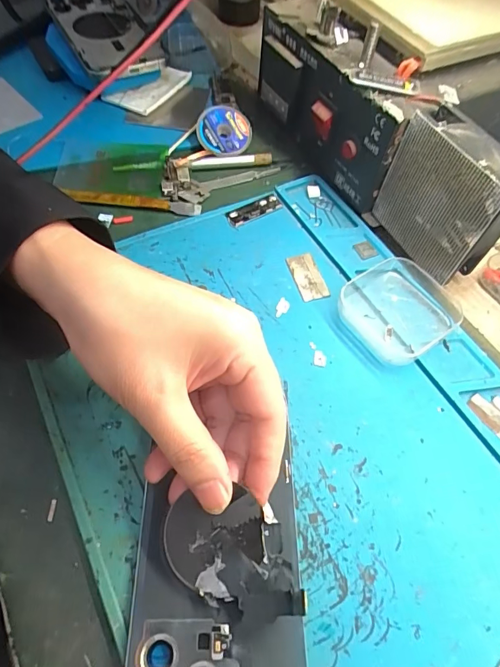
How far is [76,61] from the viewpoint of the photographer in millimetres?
379

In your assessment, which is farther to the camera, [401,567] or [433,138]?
[433,138]

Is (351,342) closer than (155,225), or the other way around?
(351,342)

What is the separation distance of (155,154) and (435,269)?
0.234m

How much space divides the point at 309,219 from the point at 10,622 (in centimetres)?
29.4

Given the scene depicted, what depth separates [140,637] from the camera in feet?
0.595

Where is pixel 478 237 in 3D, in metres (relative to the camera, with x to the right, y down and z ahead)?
(0.133, -0.056, 0.250)

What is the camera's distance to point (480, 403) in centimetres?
25.1

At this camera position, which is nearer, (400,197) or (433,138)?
(433,138)

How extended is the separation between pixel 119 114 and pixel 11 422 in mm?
285

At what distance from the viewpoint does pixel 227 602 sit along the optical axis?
186mm

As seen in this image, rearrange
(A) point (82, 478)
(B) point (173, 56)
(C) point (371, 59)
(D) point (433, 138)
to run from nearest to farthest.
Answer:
(A) point (82, 478), (D) point (433, 138), (C) point (371, 59), (B) point (173, 56)

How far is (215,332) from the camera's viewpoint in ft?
0.596

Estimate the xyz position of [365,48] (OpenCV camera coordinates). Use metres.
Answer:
(0.073, -0.179, 0.268)

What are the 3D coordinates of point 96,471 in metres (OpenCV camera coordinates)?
(-0.079, 0.071, 0.220)

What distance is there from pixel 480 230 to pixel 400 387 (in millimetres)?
101

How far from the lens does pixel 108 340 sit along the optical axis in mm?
171

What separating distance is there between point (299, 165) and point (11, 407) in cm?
28.1

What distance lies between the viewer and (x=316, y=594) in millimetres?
196

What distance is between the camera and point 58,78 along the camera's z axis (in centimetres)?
39.8

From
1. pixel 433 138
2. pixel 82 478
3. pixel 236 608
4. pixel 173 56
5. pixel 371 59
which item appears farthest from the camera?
pixel 173 56

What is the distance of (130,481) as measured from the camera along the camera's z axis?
0.219 m

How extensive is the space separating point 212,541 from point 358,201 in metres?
0.248
